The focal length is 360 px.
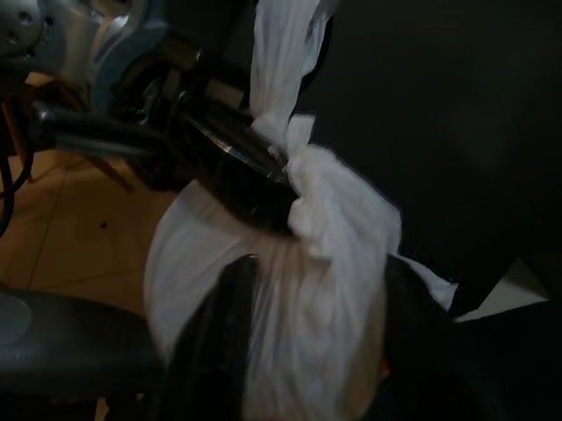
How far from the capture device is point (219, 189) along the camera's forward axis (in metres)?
0.12

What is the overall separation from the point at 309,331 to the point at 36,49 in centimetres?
16.9

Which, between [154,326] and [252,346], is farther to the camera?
[154,326]

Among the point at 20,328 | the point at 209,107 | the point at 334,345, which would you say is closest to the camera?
the point at 334,345

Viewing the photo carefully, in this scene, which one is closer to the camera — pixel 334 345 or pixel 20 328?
pixel 334 345

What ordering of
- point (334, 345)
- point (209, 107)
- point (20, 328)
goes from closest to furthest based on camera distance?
1. point (334, 345)
2. point (209, 107)
3. point (20, 328)

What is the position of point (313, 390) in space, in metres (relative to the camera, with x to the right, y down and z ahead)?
(0.008, 0.045, 0.087)

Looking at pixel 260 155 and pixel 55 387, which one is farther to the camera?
pixel 55 387

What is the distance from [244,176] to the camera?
0.11 metres

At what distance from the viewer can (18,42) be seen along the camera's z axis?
0.15 metres

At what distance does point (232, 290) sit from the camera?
9.0cm

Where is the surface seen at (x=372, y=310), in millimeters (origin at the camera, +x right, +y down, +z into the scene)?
(23, 26, 89)

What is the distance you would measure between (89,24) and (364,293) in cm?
15.8

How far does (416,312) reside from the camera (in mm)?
82

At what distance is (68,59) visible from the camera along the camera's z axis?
159 millimetres

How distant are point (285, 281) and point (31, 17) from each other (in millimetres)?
158

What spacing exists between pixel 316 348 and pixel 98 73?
0.462 feet

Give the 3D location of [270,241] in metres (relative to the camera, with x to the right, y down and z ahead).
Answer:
(-0.003, 0.011, 0.109)

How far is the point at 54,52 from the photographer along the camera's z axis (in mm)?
158

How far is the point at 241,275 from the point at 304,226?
21 mm

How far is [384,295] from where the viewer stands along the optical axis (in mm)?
92

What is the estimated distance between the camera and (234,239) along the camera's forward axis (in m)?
0.12

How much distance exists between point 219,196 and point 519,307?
3.376ft
